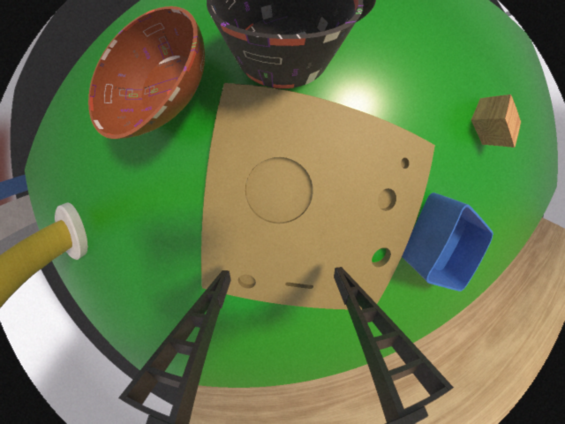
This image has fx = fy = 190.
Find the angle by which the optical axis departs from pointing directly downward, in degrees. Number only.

17

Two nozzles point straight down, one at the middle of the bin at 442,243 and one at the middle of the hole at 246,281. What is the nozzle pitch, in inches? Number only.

8.8

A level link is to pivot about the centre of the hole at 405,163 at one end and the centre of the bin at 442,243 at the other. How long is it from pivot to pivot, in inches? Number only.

4.4

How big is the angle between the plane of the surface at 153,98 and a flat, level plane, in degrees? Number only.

0

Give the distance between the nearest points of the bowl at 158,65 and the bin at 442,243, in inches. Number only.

8.8

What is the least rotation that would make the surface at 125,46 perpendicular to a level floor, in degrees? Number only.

12

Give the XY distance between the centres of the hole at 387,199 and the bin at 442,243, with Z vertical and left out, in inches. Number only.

4.2

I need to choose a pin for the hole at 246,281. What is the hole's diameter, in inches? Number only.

0.7

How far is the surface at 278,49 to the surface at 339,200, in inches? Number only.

4.5

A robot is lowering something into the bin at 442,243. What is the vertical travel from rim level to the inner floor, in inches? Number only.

1.9

